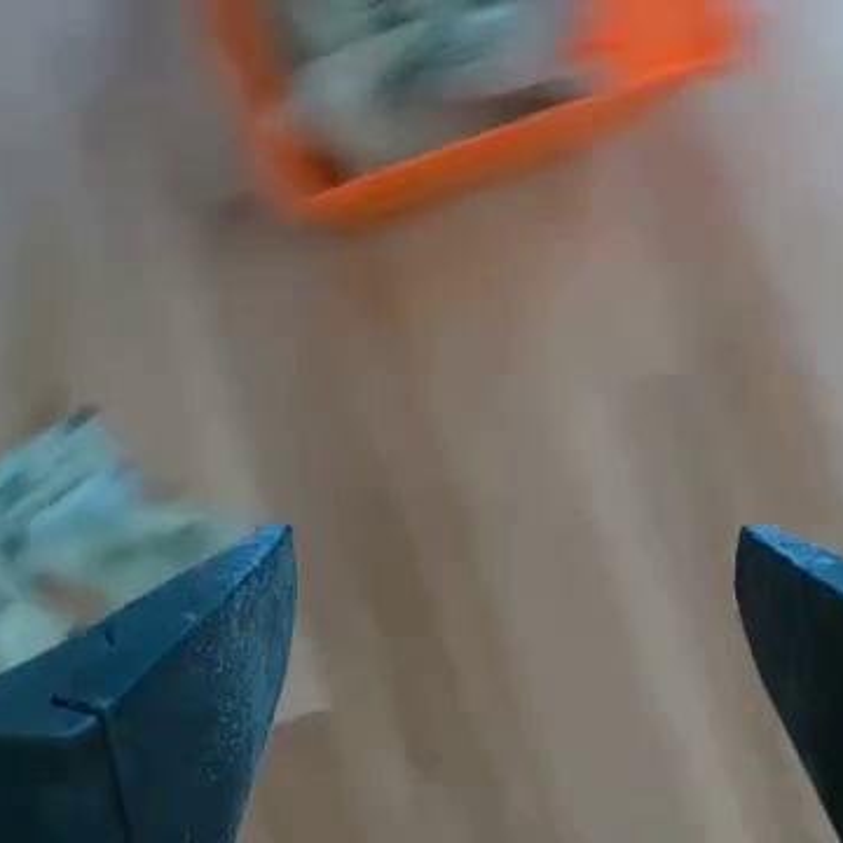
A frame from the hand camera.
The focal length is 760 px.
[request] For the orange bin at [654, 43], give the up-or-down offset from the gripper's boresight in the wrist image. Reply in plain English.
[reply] Nudge it 7.9 centimeters up.
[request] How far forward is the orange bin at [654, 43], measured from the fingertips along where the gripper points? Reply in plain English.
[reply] The orange bin at [654, 43]: 12.2 centimeters.
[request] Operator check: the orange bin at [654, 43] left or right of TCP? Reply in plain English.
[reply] Going by the photo, right.
